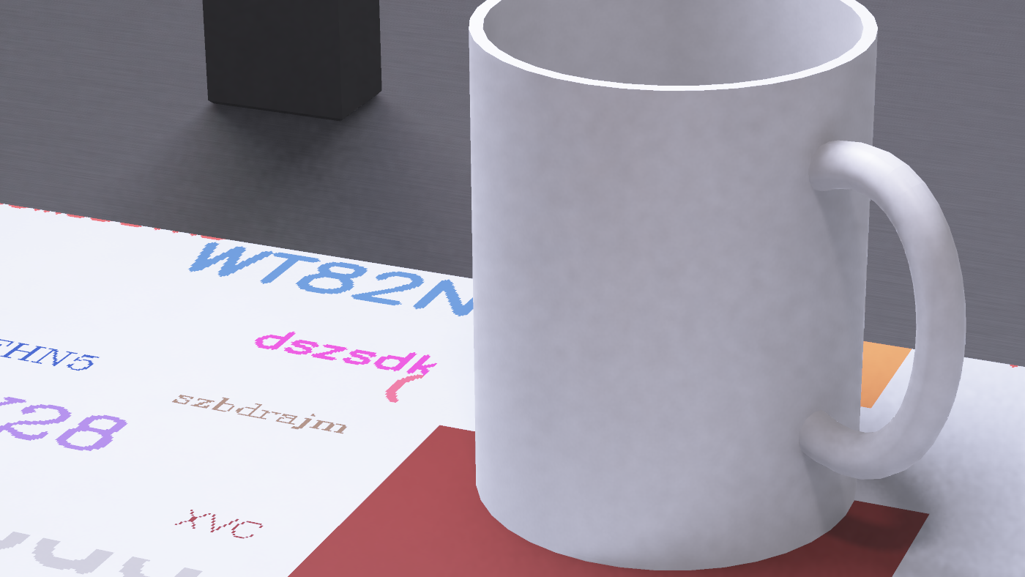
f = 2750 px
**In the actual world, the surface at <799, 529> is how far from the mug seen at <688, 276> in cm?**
7.0 cm.

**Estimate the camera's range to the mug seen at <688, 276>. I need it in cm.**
56.5 cm.

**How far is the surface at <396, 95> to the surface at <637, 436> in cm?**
215.8 cm.

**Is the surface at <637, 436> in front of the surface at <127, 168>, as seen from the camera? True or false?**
True.

